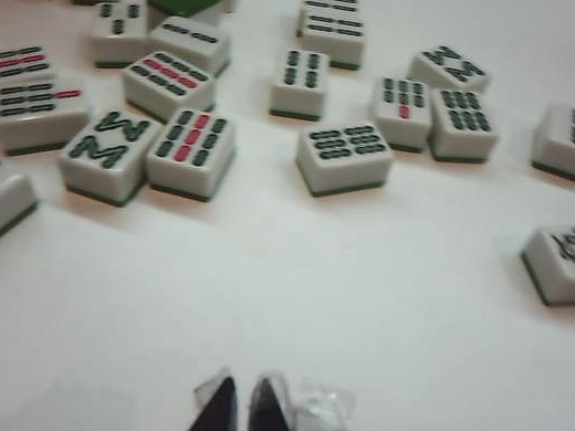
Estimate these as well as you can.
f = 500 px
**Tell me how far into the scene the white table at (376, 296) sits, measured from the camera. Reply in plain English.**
The white table at (376, 296) sits about 0.23 m away.

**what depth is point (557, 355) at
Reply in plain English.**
0.22 m, roughly.

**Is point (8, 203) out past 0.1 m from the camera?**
yes

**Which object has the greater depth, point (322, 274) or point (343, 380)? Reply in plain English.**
The more distant is point (322, 274).

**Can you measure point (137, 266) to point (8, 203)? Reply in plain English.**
Straight line: 0.06 m.

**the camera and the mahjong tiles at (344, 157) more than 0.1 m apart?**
yes

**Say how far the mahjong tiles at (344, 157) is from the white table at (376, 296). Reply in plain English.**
It comes to 0.07 m.

